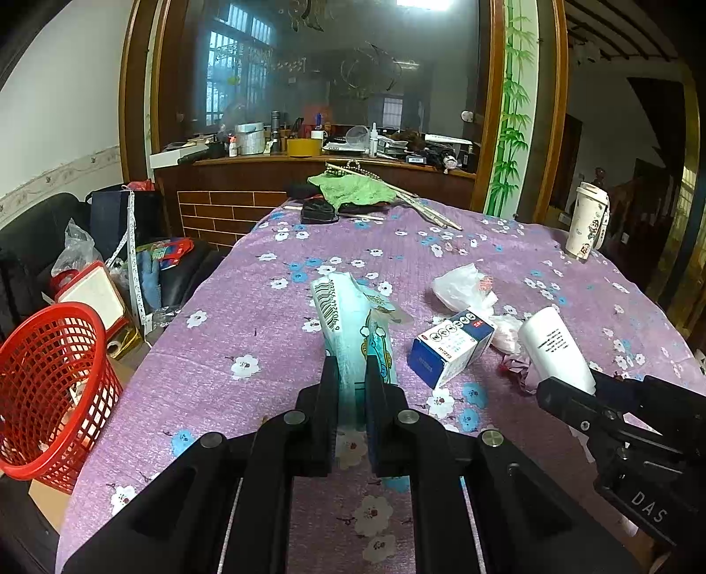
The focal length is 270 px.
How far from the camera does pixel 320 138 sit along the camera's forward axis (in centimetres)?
78.0

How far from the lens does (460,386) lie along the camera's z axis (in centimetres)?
20.2

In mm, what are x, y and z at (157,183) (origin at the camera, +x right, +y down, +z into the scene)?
(-816, -463, 859)

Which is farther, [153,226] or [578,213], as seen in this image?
[153,226]

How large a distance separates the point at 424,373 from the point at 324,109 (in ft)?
3.03

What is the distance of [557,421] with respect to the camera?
0.16 m

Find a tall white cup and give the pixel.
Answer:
[589, 220]

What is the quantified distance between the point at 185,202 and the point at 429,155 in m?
0.90

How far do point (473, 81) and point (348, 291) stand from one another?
3.269 feet

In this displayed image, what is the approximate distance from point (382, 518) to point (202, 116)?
132.7 cm

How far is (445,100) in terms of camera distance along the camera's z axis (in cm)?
71.9

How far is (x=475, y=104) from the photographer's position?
69.1cm

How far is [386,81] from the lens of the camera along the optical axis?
0.71 m

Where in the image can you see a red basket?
(48, 379)

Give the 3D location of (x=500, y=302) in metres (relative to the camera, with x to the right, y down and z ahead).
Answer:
(0.189, 0.011, 0.307)

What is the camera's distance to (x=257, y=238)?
0.38 m

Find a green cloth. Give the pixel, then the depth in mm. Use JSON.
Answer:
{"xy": [353, 190], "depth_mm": 496}

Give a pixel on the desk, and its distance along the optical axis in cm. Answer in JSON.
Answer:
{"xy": [229, 318], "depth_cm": 24.6}

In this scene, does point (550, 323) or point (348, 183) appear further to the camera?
point (348, 183)

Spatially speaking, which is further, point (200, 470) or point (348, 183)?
point (348, 183)

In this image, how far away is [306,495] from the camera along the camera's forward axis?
12.6cm

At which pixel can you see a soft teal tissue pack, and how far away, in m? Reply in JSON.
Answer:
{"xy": [353, 326], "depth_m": 0.114}
